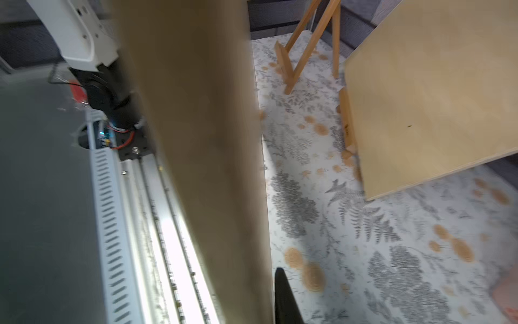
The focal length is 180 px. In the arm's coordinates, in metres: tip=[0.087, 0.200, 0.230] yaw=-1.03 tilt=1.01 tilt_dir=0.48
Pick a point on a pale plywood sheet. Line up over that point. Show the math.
Pale plywood sheet: at (432, 70)
Spot straight below the gripper: (248, 275)
Error right in the picture ≈ 0.305 m
Error up in the picture ≈ 0.290 m
Picture right, in the arm's axes = (cos(yaw), sin(yaw)) = (cos(-1.03), sin(-1.03)) = (0.515, -0.857)
Picture up, in the arm's axes = (-sin(yaw), cos(yaw)) = (0.857, 0.515)
Move = error right × picture right + error up × picture up = 0.305 × (0.515, -0.857) + 0.290 × (0.857, 0.515) = (0.406, -0.112) m
New position = tip + move = (0.087, 0.200) + (0.406, -0.112) = (0.493, 0.088) m
Distance to move = √(0.406² + (-0.112)²) = 0.421 m
Already lined up (within 0.02 m)? 0.421 ≥ 0.02, so no
